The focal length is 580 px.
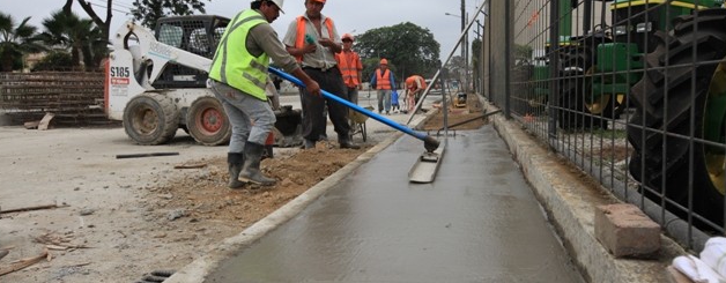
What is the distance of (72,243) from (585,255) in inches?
117

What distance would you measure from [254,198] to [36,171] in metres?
3.34

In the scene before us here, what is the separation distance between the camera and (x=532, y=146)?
5.05 metres

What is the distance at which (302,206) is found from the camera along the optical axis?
12.2 feet

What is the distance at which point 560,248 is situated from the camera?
2.80 meters

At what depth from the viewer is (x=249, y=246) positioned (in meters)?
2.89

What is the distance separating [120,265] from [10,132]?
12321 millimetres

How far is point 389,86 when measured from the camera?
57.3 feet

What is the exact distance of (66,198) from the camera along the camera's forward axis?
16.3 ft

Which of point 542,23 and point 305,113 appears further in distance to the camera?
point 305,113

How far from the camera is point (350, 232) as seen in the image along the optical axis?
125 inches

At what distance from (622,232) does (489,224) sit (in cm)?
123

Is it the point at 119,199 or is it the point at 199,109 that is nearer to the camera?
the point at 119,199

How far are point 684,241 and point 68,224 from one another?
12.4 ft

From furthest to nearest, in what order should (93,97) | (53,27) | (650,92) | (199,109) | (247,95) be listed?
(53,27)
(93,97)
(199,109)
(247,95)
(650,92)

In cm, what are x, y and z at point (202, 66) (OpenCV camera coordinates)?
(-240, -113, 877)

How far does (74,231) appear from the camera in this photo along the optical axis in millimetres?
3901

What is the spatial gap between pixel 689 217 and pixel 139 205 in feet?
12.9

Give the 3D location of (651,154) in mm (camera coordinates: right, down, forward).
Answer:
(1300, 57, 2639)

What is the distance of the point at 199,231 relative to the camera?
12.6 ft

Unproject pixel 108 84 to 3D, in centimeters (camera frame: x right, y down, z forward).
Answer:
(-434, -96, 994)

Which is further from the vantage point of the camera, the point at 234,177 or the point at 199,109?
the point at 199,109

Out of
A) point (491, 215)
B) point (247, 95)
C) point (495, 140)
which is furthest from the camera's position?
point (495, 140)
